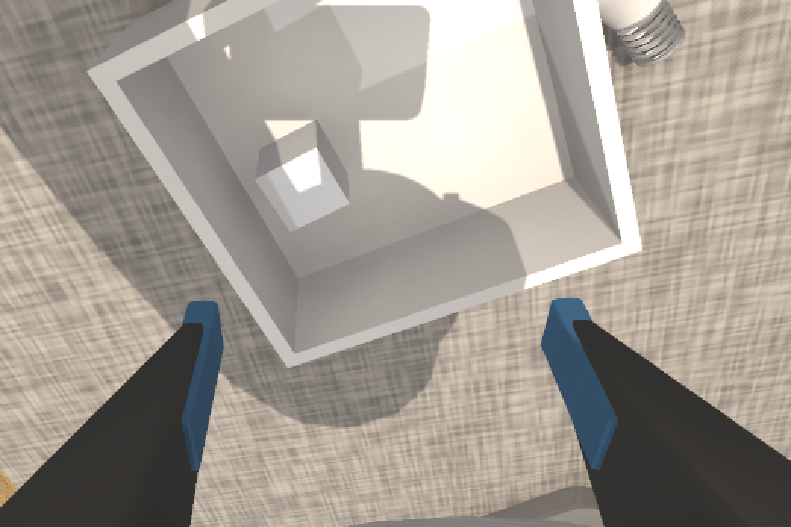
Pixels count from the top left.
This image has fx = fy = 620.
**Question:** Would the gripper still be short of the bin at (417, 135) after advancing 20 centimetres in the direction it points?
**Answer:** No.

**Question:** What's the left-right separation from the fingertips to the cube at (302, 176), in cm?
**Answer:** Best guess: 1.9 centimetres to the left.

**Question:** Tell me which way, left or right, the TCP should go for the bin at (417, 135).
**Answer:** The bin at (417, 135)? right.

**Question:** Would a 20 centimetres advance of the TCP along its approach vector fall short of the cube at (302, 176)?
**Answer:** No.

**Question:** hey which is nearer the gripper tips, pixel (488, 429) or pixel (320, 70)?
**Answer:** pixel (320, 70)

